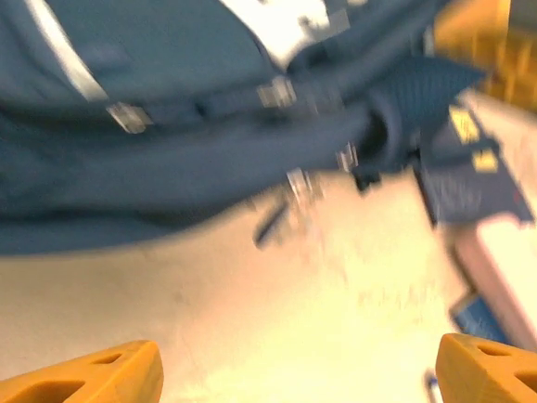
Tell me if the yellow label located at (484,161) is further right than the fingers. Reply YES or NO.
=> YES
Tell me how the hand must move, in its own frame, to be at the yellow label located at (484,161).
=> 225 millimeters to the right / 55 millimeters down / 364 millimeters forward
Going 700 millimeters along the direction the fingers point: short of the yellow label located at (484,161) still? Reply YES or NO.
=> NO
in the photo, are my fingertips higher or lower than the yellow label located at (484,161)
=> lower
